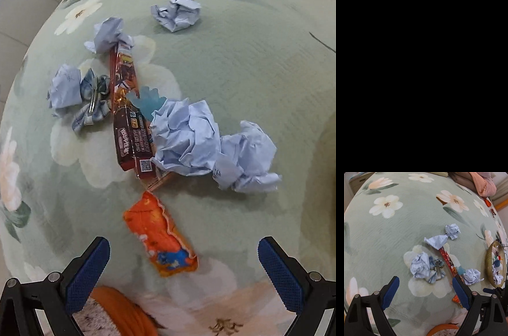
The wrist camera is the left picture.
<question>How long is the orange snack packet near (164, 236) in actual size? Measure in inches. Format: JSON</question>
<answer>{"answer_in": 2.8}</answer>
